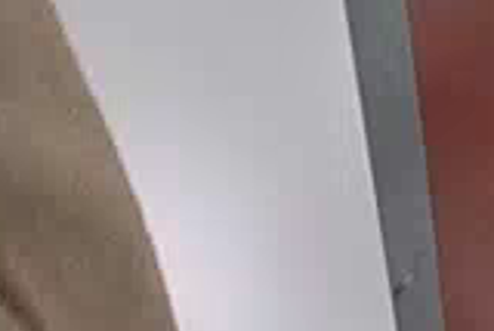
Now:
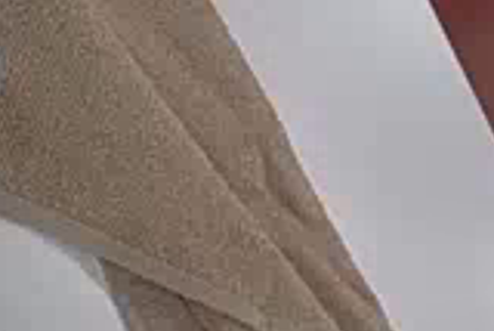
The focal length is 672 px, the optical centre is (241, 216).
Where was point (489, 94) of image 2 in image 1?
[463, 232]
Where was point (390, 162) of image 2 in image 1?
out of view
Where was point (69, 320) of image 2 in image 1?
out of view
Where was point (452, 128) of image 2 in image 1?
out of view
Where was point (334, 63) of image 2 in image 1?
out of view
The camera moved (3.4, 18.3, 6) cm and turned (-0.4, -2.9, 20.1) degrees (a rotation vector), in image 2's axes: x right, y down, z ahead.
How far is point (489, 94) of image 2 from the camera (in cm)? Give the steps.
Match in image 1: (463, 232)
Lens distortion: small
Corrected for the turn = (463, 232) rotated by (0.4, 2.9, -20.1) degrees = (492, 143)
Disparity in y = 143 − 94 = 49 px
Pixels from centre = 143 − 216 = -73 px
Depth = (focal length × move down − pixels from centre × move ahead) ÷ disparity = (672 × 18.3 − (-73) × 6) ÷ 49 = (12297.6 − (-438)) ÷ 49 = 12735.6 ÷ 49 = 259.9 cm
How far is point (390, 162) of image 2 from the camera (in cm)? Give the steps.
Match in image 1: out of view, so can't triangulate
Depth by eye ≈ 44.3 cm
